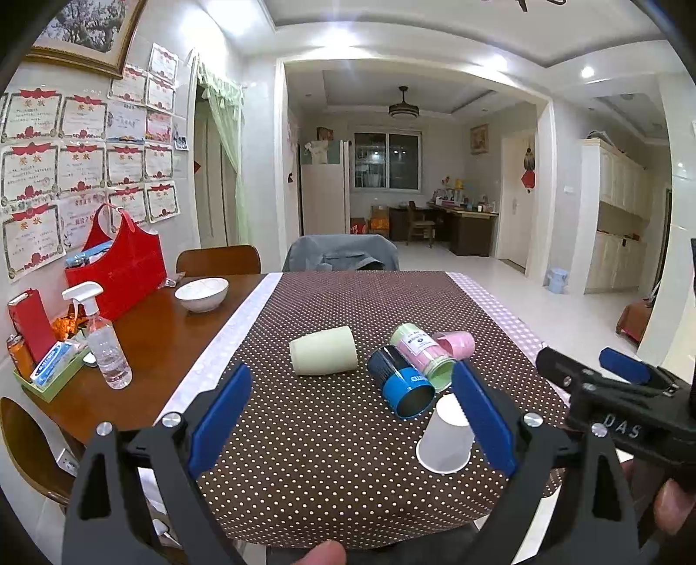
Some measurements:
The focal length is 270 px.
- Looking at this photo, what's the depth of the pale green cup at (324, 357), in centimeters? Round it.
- The pale green cup at (324, 357) sits about 42 cm away.
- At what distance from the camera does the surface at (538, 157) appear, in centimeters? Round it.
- Maybe 246 cm.
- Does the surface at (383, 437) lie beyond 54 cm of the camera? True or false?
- False
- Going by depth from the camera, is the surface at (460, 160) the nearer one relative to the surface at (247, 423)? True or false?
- False
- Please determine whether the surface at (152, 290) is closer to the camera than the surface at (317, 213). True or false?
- True
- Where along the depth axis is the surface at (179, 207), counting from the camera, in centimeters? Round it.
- 128 cm.
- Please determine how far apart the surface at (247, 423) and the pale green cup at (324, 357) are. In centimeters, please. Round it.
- About 16 cm.
